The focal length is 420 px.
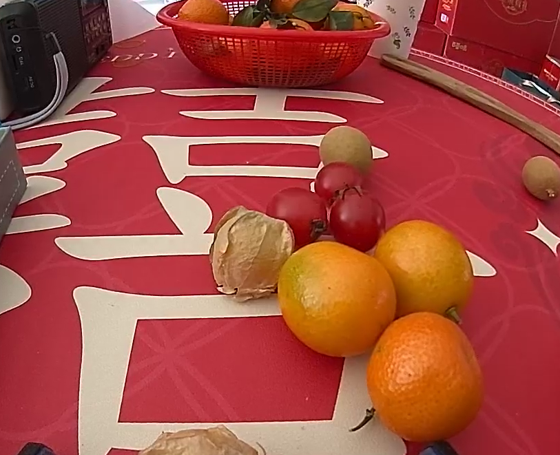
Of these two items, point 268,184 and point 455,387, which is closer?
point 455,387

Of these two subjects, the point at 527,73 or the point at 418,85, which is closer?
the point at 418,85

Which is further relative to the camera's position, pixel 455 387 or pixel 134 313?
pixel 134 313

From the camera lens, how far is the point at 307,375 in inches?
4.90

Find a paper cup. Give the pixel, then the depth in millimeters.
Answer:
(390, 9), 341 millimeters

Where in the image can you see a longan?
(346, 149)

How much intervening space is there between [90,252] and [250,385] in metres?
0.087

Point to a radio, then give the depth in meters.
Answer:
[53, 37], 0.224 meters

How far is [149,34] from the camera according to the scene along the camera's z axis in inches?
16.20

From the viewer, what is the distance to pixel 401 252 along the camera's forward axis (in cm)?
12.9

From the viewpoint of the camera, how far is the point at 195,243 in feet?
0.543

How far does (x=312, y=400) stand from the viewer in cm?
11.8

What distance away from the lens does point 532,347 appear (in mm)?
140

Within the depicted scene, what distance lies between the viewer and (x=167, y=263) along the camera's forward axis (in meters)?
0.156

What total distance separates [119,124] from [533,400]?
0.838 ft

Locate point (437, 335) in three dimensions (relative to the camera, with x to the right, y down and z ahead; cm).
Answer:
(4.1, 2.6, 10.2)

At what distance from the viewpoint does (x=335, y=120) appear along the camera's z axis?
259 millimetres

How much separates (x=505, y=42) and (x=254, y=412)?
59.56 inches

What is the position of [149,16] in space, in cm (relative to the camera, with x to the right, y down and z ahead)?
(-13.5, -24.7, 42.3)

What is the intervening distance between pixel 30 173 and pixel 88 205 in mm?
56
